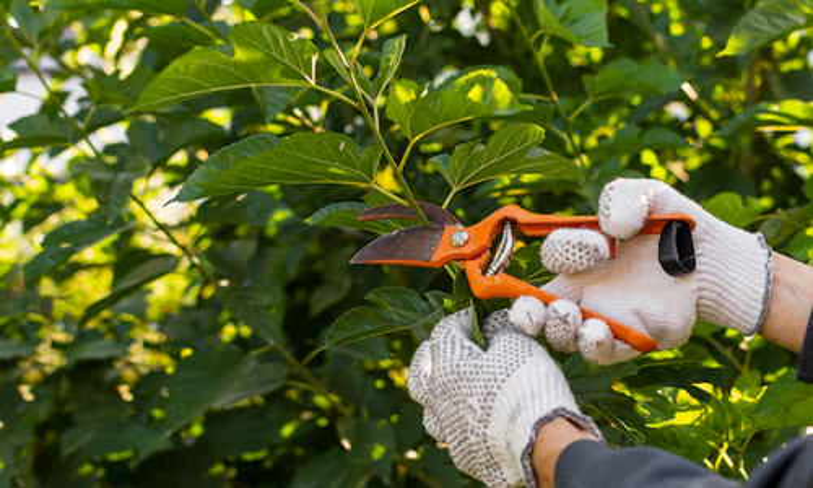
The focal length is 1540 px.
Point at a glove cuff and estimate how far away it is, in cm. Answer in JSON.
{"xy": [734, 280], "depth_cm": 96.2}
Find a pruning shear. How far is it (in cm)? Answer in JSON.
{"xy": [506, 223], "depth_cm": 97.1}
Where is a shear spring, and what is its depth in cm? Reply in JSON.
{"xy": [503, 251], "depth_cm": 95.4}
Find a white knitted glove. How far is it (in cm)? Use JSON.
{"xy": [644, 277], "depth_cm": 96.7}
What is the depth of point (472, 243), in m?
0.97
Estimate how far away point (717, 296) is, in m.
0.96
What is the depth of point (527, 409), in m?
0.88
